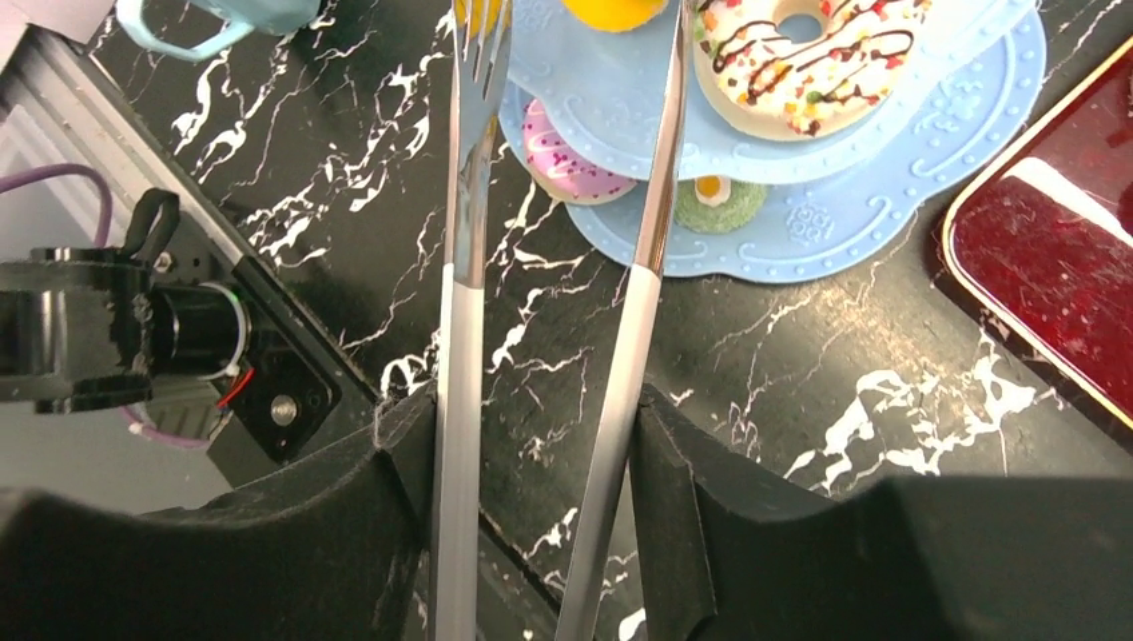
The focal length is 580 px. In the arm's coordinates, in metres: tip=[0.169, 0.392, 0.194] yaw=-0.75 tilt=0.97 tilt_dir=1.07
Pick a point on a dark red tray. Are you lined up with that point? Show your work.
Dark red tray: at (1040, 217)
Spot straight below the gripper: (656, 374)
Offset right in the picture ≈ 0.177 m
Offset up in the picture ≈ 0.072 m
Picture right, in the arm's axes = (cos(yaw), sin(yaw)) = (cos(-0.75), sin(-0.75)) = (0.732, -0.682)
Picture up, in the arm's axes = (-sin(yaw), cos(yaw)) = (0.682, 0.732)
Move = offset right × picture right + offset up × picture up = 0.177 × (0.732, -0.682) + 0.072 × (0.682, 0.732) = (0.179, -0.068) m
Target = tip + move = (0.169, 0.392) + (0.179, -0.068) = (0.348, 0.324) m
Length of the move = √(0.179² + (-0.068)²) = 0.191 m
Lined up (within 0.02 m)? 0.191 ≥ 0.02, so no
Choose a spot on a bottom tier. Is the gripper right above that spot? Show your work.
Bottom tier: at (827, 219)
Spot straight below the gripper: (656, 374)
Offset right in the picture ≈ 0.087 m
Offset up in the picture ≈ 0.077 m
Picture right, in the arm's axes = (cos(yaw), sin(yaw)) = (cos(-0.75), sin(-0.75)) = (0.732, -0.682)
Picture up, in the arm's axes = (-sin(yaw), cos(yaw)) = (0.682, 0.732)
Move = offset right × picture right + offset up × picture up = 0.087 × (0.732, -0.682) + 0.077 × (0.682, 0.732) = (0.116, -0.003) m
Target = tip + move = (0.169, 0.392) + (0.116, -0.003) = (0.285, 0.389) m
Length of the move = √(0.116² + (-0.003)²) = 0.116 m
Lined up (within 0.02 m)? 0.116 ≥ 0.02, so no
